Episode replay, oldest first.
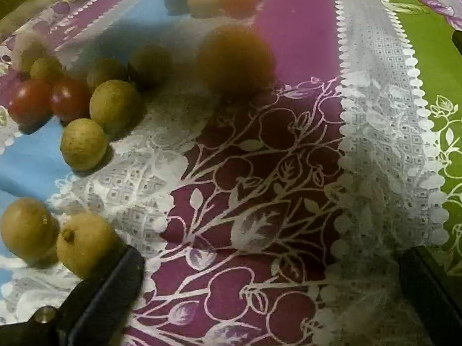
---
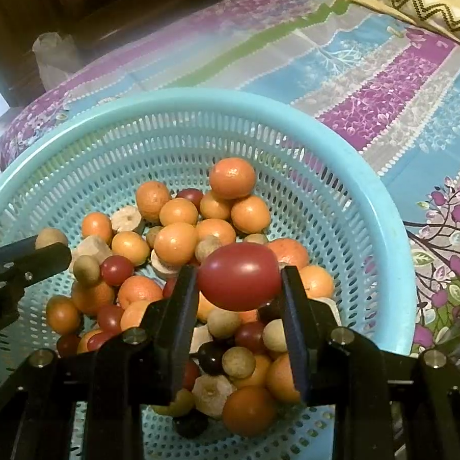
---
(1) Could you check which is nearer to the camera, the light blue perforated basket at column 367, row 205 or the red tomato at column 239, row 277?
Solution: the red tomato
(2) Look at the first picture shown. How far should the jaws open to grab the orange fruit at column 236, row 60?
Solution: 3.9 cm
